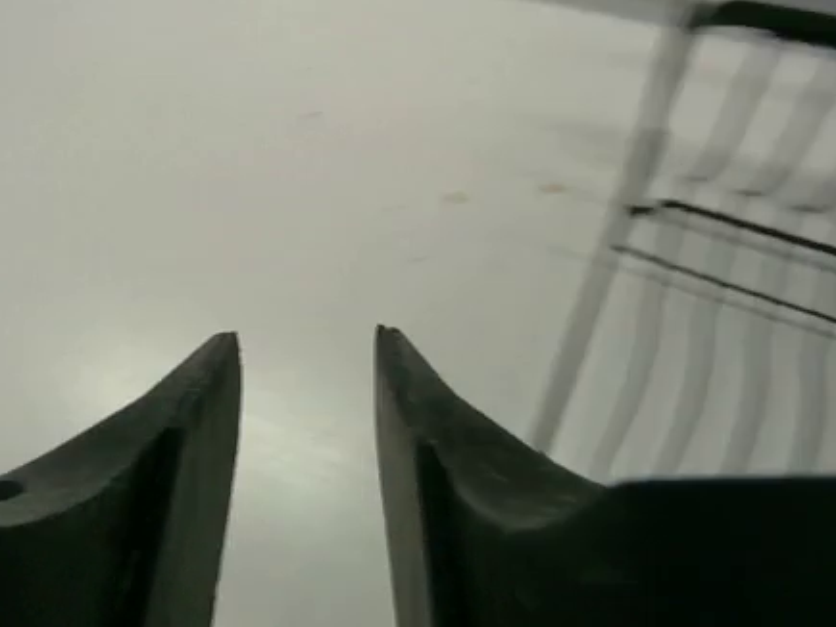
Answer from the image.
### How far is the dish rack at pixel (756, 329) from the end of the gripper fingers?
33.0 centimetres from the fingertips.

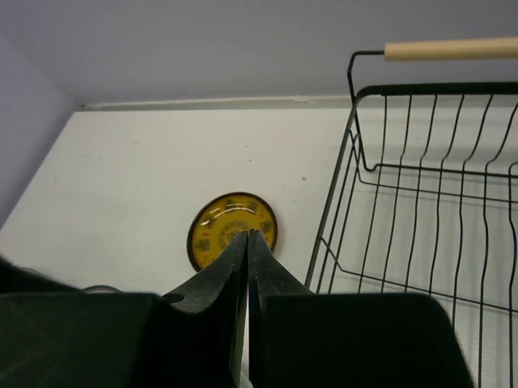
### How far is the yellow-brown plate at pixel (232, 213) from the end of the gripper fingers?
37.8 centimetres from the fingertips.

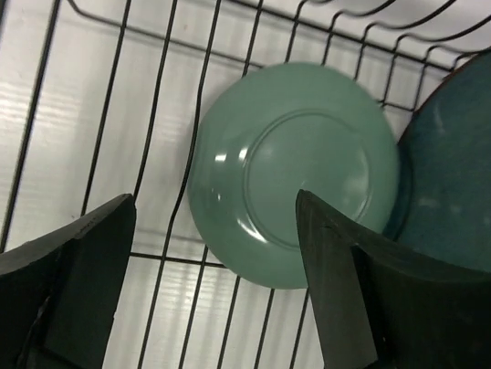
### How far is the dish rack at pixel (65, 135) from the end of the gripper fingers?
13.2 centimetres from the fingertips.

